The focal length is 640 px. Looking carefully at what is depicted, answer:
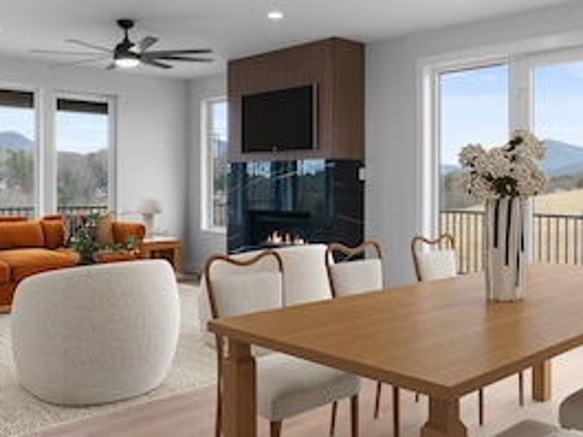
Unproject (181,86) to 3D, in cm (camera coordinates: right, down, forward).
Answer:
(-143, -174, 827)

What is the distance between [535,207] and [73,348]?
3.64m

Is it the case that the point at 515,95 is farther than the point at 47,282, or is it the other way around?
the point at 515,95

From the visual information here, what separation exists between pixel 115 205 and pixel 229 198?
5.29 ft

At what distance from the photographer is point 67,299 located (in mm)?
3281

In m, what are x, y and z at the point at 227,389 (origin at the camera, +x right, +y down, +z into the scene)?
(-0.20, 0.53, 2.03)

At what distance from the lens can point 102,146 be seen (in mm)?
7745

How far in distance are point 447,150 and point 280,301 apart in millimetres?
3511

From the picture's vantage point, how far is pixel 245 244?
276 inches

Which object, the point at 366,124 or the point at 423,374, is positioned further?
the point at 366,124

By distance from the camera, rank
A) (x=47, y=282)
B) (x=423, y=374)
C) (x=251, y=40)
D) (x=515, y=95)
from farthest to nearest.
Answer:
(x=251, y=40), (x=515, y=95), (x=47, y=282), (x=423, y=374)

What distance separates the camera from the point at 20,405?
346cm

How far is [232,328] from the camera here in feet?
6.48

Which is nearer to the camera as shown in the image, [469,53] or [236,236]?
[469,53]

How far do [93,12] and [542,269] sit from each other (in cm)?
388

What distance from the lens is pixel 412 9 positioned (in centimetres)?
495

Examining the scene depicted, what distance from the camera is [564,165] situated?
4.87 meters

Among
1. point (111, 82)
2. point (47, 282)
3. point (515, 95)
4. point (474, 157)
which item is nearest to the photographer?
point (474, 157)

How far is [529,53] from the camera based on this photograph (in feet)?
16.2

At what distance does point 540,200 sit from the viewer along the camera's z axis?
509cm

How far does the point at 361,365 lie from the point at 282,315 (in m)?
0.63

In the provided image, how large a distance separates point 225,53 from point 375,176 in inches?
82.4

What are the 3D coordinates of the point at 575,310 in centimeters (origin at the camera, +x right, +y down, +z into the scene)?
(99, 32, 221)
